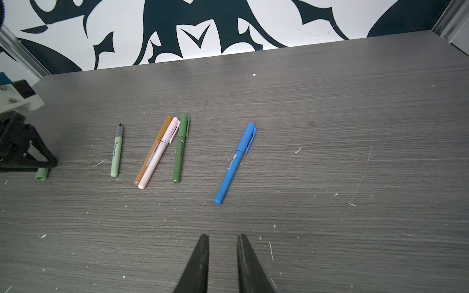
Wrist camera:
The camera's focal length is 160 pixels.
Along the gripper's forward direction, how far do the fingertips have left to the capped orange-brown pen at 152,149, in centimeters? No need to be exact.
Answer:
19 cm
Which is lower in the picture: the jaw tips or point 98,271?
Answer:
Point 98,271
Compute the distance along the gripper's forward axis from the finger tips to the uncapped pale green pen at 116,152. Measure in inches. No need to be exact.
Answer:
8 in
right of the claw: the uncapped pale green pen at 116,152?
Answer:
No
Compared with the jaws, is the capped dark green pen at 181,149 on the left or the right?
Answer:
Left
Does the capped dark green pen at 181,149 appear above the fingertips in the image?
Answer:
Yes
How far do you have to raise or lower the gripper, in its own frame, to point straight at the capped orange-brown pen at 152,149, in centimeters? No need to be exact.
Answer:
Down 4 cm
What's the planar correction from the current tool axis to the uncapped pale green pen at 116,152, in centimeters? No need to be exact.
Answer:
Left 19 cm, then down 5 cm
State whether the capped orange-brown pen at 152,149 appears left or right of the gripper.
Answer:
Left
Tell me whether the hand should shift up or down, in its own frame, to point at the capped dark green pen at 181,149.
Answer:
Down
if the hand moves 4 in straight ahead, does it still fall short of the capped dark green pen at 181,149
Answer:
Yes
